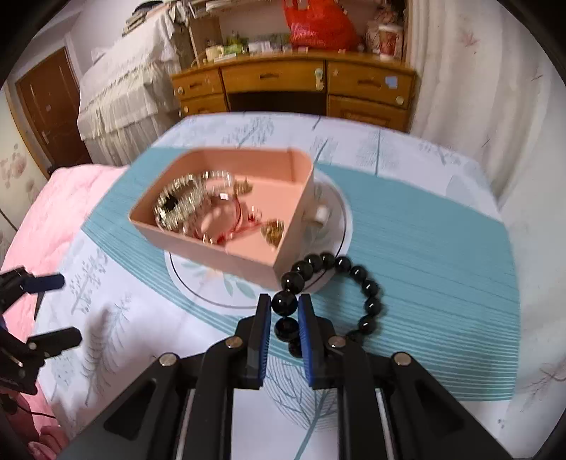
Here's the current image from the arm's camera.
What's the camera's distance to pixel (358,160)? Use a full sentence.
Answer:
The range from the camera to pixel (358,160) is 10.5 in.
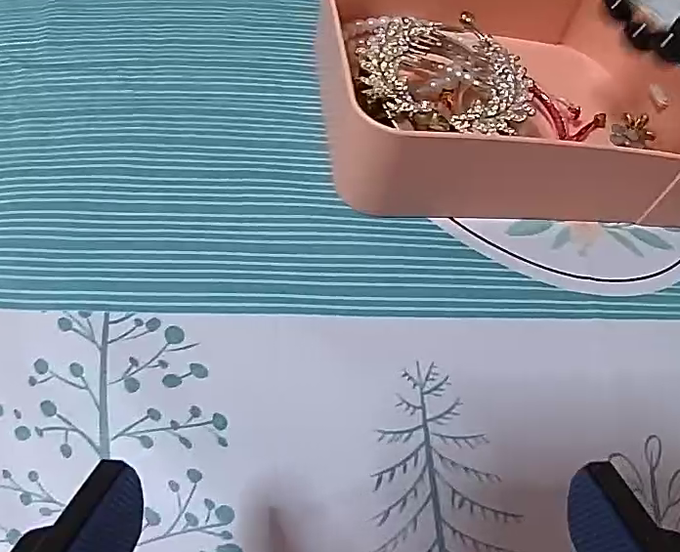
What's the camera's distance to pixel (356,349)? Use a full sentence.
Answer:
The range from the camera to pixel (356,349) is 7.9 in.
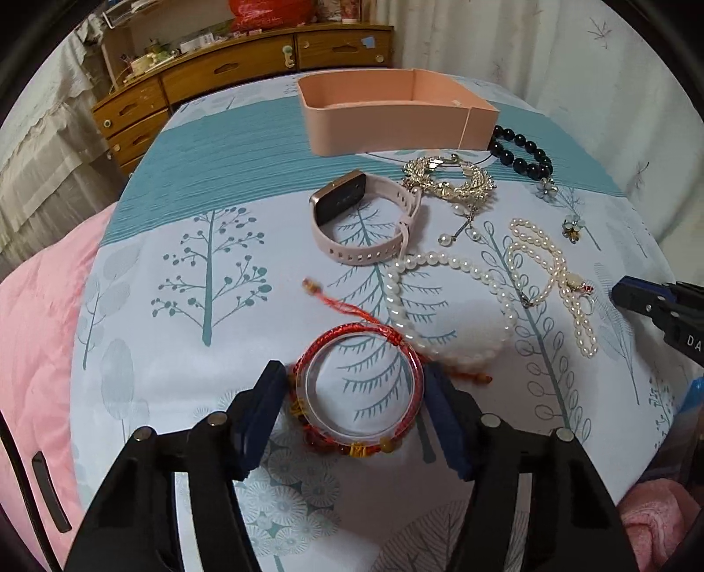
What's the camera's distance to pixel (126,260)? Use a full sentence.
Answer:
The range from the camera to pixel (126,260) is 6.3 in.
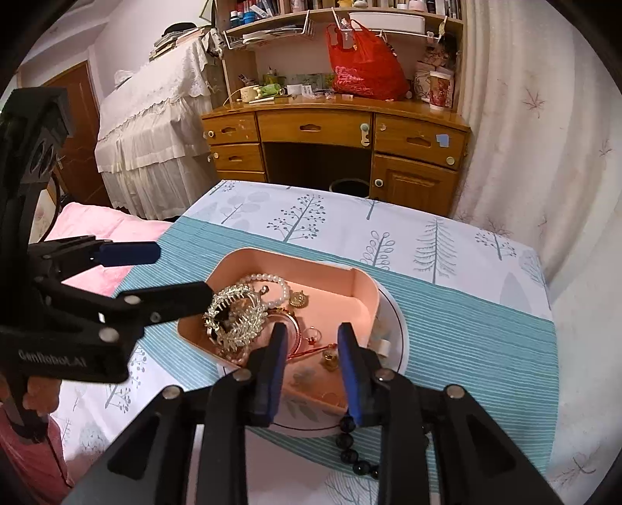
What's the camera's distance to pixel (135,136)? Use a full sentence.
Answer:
The range from the camera to pixel (135,136) is 40.3 in.
